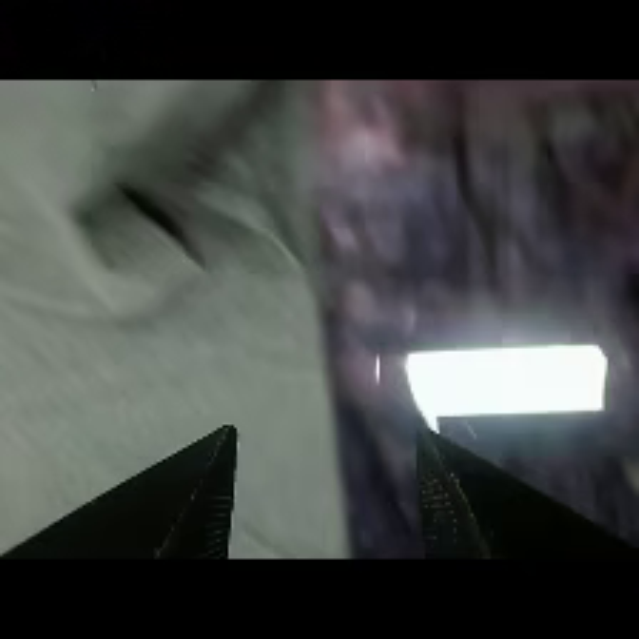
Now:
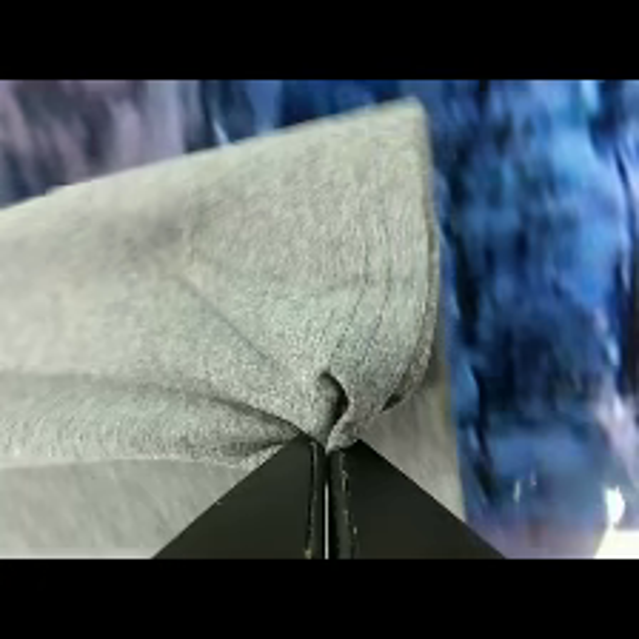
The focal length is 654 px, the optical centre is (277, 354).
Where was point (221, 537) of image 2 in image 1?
on the gripper
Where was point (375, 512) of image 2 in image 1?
on the gripper
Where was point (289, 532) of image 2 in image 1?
on the gripper
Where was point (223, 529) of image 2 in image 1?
on the gripper
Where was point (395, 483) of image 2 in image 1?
on the gripper
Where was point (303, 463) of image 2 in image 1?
on the gripper
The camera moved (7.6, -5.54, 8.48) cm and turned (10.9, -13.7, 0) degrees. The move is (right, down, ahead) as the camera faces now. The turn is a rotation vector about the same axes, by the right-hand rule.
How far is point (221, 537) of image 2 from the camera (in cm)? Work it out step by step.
Same point in image 1: it moves with the camera, so can't triangulate
Depth ≈ 10.8 cm
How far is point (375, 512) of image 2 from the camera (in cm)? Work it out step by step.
Same point in image 1: it moves with the camera, so can't triangulate
Depth ≈ 12.0 cm
